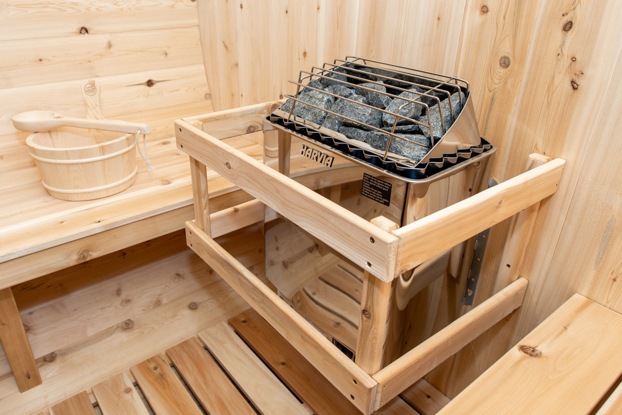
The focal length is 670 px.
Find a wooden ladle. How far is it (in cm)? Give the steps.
Position in the image: (62, 120)
Endpoints: (12, 119), (150, 130)
Size in pixels = sqrt((150 - 12)^2 + (130 - 119)^2) = 138 px
Actual size ≈ 37.4 cm
Distance from the camera = focal length * actual size / size in pixels = 670 * 37.4 / 138 = 181.6 cm
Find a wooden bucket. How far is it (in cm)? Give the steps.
Position in the image: (83, 161)
Endpoints: (31, 155), (137, 168)
Size in pixels = sqrt((137 - 31)^2 + (168 - 155)^2) = 107 px
Actual size ≈ 27.8 cm
Distance from the camera = focal length * actual size / size in pixels = 670 * 27.8 / 107 = 174.1 cm
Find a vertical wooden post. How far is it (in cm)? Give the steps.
Position in the image: (374, 314)
Endpoints: (368, 373), (384, 217)
Size in pixels = sqrt((384 - 368)^2 + (373 - 217)^2) = 157 px
Actual size ≈ 27.3 cm
Distance from the camera = focal length * actual size / size in pixels = 670 * 27.3 / 157 = 116.5 cm
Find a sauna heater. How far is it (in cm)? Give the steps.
Position in the image: (368, 175)
Endpoints: (308, 320), (413, 69)
Size in pixels = sqrt((413 - 308)^2 + (320 - 69)^2) = 272 px
Actual size ≈ 55.6 cm
Distance from the camera = focal length * actual size / size in pixels = 670 * 55.6 / 272 = 137.0 cm
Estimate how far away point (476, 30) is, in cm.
140.7
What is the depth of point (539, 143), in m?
1.37
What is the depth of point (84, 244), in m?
1.66
